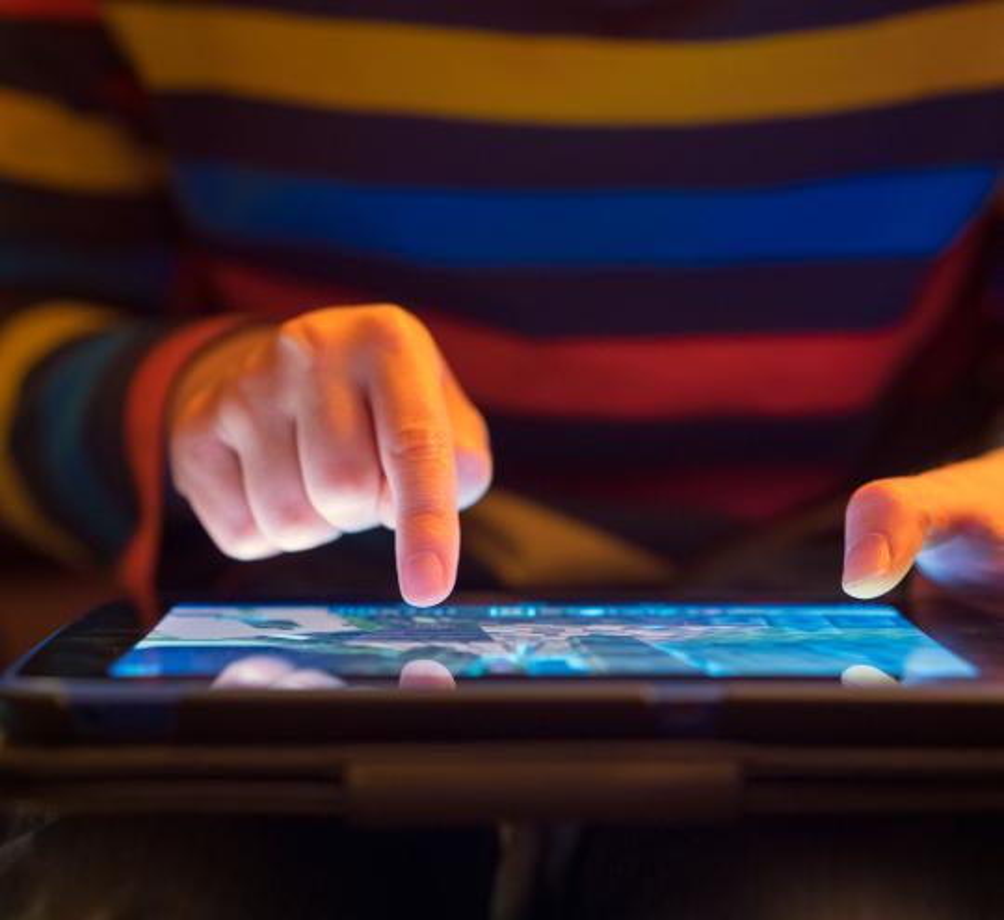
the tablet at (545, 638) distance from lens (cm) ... 43
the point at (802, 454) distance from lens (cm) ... 59
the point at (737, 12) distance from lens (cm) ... 54
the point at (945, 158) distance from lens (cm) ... 55
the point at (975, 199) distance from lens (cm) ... 56
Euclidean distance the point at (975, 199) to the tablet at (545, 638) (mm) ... 226
